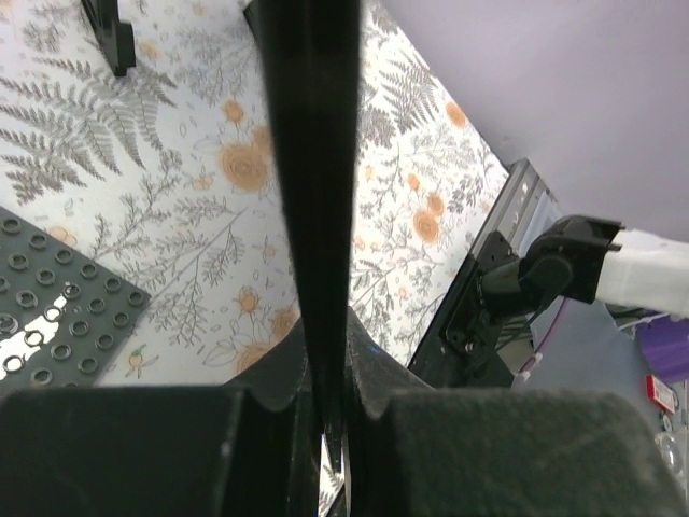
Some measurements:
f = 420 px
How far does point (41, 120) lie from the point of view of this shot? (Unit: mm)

Looks like 282 millimetres.

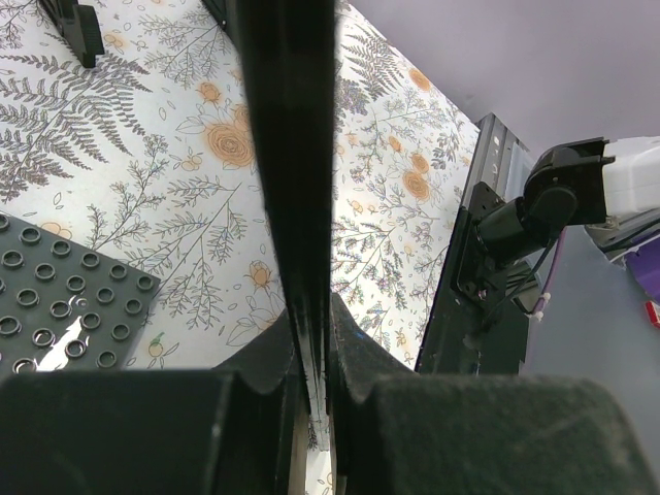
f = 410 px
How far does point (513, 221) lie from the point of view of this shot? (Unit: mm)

Looks like 428 millimetres.

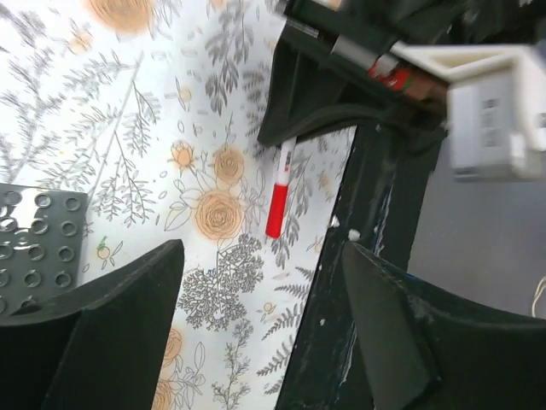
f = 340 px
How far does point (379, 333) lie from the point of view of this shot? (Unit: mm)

Looks like 102 millimetres.

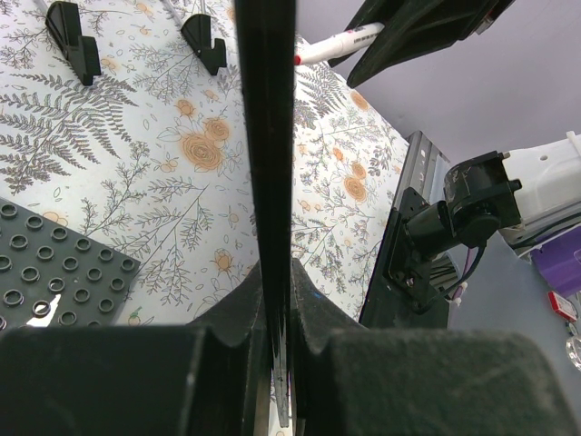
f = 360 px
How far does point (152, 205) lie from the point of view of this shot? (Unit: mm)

Looks like 299 millimetres.

